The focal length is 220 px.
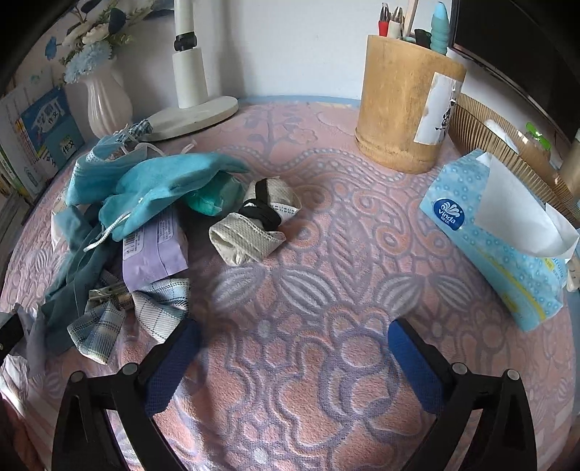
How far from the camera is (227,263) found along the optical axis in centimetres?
12.3

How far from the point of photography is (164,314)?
0.10 meters

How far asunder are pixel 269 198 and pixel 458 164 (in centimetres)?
12.8

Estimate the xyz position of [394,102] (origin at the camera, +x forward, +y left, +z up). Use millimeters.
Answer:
(133, -81, 122)

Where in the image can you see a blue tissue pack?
[500,236]

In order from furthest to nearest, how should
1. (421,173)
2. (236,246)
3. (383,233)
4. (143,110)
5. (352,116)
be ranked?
(143,110)
(352,116)
(421,173)
(383,233)
(236,246)

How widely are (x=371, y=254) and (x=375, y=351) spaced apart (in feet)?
0.19

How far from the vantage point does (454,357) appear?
0.308 ft

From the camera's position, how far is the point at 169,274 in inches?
4.25

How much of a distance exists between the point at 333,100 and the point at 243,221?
1.026ft

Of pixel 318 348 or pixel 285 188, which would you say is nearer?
pixel 318 348

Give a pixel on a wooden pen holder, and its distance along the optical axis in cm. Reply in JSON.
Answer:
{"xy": [405, 105], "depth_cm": 12.9}

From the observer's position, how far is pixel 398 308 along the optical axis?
0.11m

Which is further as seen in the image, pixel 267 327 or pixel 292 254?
pixel 292 254

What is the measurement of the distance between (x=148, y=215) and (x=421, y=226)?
0.18 m

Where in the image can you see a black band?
[262,213]

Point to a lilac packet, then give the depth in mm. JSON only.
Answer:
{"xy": [152, 246], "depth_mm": 106}

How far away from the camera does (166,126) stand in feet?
0.70

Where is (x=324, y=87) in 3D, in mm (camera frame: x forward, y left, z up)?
(309, -56, 297)

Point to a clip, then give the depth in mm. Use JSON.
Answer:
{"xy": [137, 308], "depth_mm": 101}

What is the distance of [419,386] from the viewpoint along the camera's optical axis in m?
0.07

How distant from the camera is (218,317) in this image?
0.11 meters
